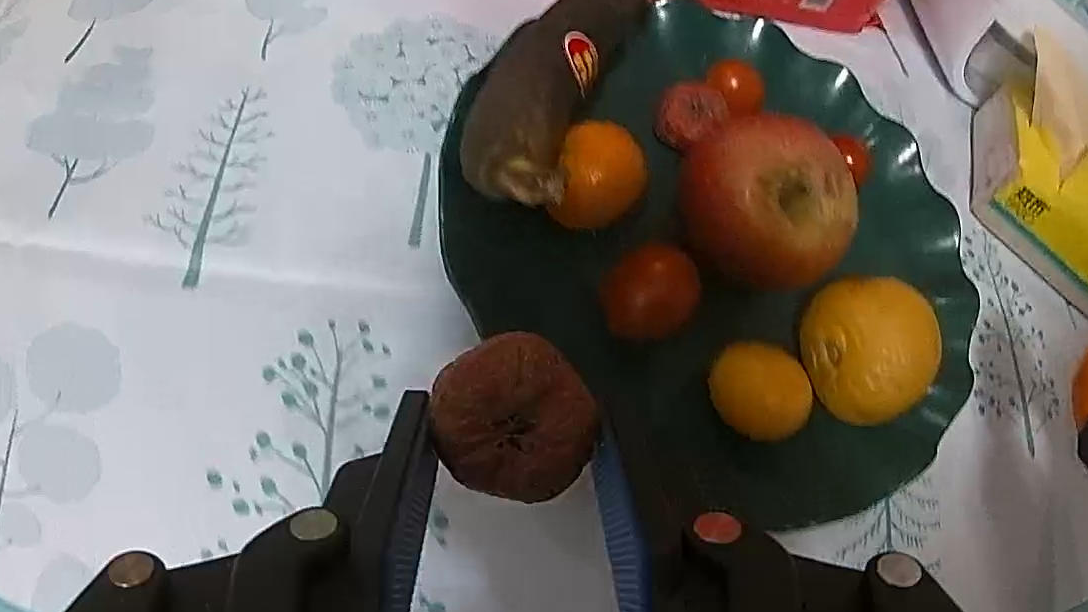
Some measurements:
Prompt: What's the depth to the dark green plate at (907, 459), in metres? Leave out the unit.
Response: 0.181

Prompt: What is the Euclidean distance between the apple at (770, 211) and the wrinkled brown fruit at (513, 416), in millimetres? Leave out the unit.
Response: 122

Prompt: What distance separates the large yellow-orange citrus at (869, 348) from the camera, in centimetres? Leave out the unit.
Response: 17.7

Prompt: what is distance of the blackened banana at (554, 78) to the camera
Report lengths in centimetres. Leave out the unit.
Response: 20.8

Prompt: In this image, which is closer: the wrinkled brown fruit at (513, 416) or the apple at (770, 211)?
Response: wrinkled brown fruit

